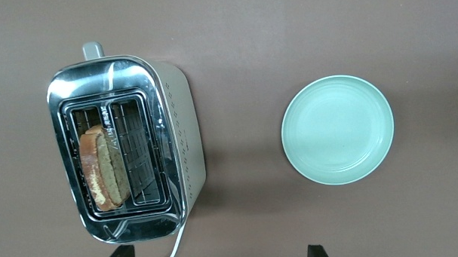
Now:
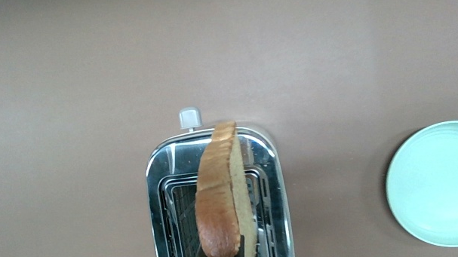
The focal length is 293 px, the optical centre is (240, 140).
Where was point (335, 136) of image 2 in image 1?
[244, 79]
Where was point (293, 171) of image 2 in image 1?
[204, 108]
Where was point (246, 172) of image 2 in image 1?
[130, 91]
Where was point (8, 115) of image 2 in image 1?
out of view
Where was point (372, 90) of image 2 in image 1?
[281, 40]
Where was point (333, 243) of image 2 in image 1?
[235, 174]
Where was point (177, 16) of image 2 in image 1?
out of view
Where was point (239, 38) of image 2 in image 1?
out of view
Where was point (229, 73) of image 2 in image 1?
[152, 10]
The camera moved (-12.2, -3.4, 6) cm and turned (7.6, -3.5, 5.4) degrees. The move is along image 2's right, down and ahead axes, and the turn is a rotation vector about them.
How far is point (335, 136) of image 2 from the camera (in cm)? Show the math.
Match in image 1: (244, 79)
Lens distortion: small
Without the rotation = (244, 79) rotated by (-7.6, 3.5, -5.4) degrees = (258, 118)
Shift in x = 258 - 335 = -77 px
Pixels from centre = 258 - 240 = 18 px
Depth = (focal length × move right - pixels from centre × move ahead) / shift = (293 × (-12.2) - 18 × 6) / (-77) = (-3574.6 - 108) / (-77) = -3682.6 / (-77) = 47.8 cm
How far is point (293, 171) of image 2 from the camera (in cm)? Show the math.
Match in image 1: (204, 108)
Lens distortion: small
Without the rotation = (204, 108) rotated by (-7.6, 3.5, -5.4) degrees = (221, 150)
Shift in x = 221 - 293 = -72 px
Pixels from centre = 221 - 240 = -19 px
Depth = (focal length × move right - pixels from centre × move ahead) / shift = (293 × (-12.2) - (-19) × 6) / (-72) = (-3574.6 - (-114)) / (-72) = -3460.6 / (-72) = 48.1 cm
